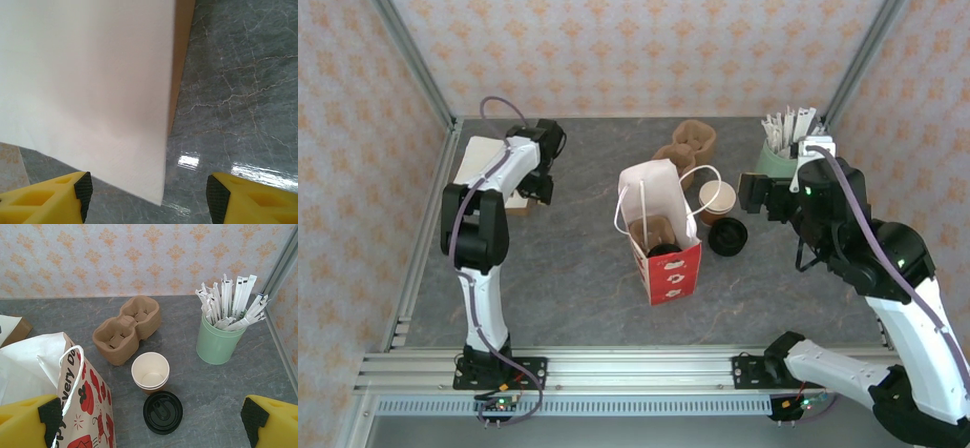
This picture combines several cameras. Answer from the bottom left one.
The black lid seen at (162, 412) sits 423 mm from the camera.
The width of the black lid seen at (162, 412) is 89 mm.
